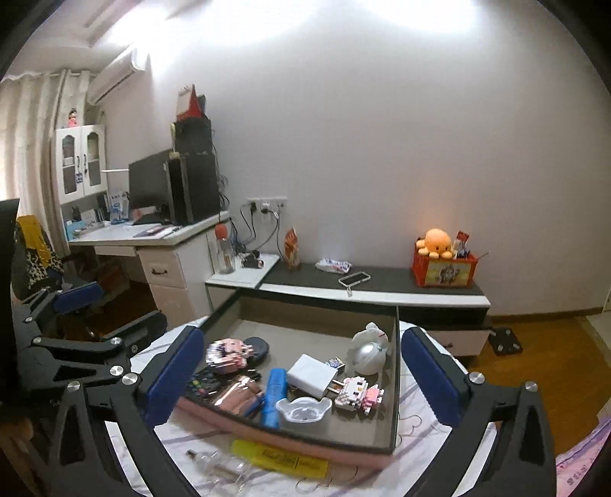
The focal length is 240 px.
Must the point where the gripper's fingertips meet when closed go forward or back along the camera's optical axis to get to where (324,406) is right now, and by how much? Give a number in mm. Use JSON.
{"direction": "forward", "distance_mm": 67}

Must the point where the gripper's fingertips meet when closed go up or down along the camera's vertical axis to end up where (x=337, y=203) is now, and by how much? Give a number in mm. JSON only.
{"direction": "up", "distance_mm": 342}

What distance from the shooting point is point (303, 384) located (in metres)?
0.240

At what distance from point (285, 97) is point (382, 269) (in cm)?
108.5

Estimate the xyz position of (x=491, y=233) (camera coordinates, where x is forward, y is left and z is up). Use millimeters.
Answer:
(1032, -1105, 166)

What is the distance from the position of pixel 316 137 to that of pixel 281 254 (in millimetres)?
699

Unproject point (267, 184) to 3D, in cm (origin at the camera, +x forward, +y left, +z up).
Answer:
(125.6, 18.9, 43.1)

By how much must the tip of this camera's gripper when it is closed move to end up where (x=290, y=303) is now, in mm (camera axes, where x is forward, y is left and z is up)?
(257, 19, -32)

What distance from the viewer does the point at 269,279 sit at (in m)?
1.210

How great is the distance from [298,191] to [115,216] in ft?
5.364

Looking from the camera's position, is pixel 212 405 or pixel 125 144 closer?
pixel 212 405

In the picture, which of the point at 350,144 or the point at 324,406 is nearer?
the point at 324,406

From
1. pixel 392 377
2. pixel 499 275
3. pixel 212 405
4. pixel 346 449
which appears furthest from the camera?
pixel 499 275

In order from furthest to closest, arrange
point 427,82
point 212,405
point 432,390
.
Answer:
point 427,82 > point 212,405 > point 432,390

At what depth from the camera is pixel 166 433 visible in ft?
0.622

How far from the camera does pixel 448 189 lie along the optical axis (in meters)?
1.025

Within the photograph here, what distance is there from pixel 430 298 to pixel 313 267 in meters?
0.645

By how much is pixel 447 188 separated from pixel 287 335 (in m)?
1.147

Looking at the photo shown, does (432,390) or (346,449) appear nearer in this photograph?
(432,390)

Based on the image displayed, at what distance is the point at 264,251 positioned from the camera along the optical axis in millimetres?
1415

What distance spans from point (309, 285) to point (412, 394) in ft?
2.957

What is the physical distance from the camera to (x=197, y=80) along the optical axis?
107.0cm

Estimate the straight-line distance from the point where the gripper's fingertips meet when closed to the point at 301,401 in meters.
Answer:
0.132

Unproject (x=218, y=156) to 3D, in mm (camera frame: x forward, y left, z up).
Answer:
(1252, 494, 628)

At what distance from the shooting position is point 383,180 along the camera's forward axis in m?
1.104

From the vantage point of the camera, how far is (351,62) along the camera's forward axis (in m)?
0.876

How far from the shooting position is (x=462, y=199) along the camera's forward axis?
1.022 meters
